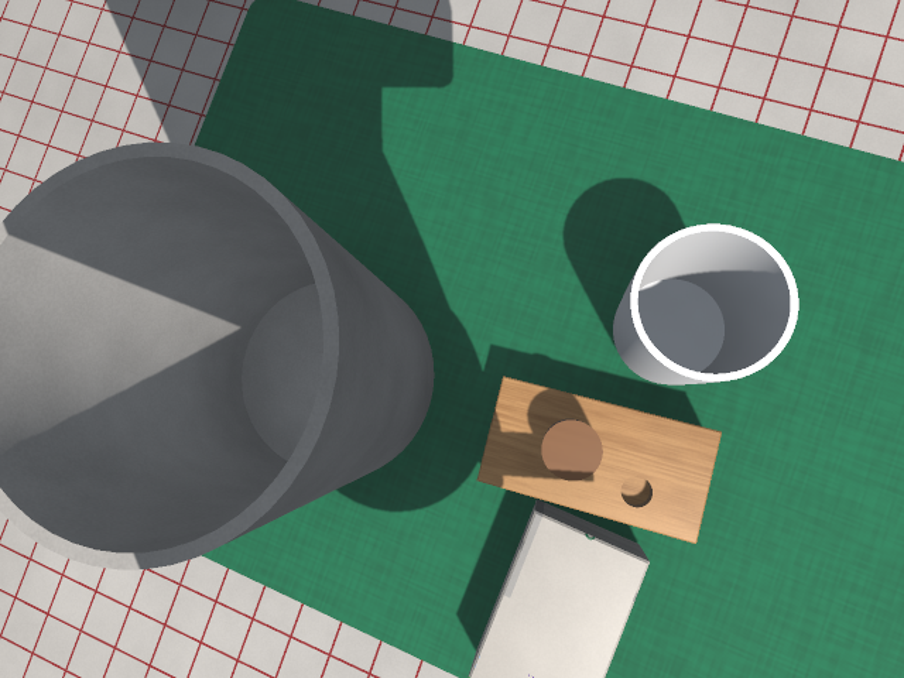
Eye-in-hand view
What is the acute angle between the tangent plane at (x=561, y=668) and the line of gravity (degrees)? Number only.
90

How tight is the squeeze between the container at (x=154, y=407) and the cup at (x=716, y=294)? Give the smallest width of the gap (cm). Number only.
7.1

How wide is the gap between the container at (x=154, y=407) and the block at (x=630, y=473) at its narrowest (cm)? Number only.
2.8

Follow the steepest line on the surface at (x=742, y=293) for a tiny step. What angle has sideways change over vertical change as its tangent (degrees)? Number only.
1

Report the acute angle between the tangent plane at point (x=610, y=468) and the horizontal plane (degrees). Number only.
0

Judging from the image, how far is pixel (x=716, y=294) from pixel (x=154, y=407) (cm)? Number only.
20.6

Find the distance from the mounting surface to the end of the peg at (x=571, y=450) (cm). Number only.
2.0

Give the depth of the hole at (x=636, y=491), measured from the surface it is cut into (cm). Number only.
0.6

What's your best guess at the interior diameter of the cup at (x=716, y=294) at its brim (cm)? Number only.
4.2

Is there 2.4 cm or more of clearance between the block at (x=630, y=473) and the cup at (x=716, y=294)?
no

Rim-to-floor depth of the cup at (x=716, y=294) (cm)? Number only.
6.4

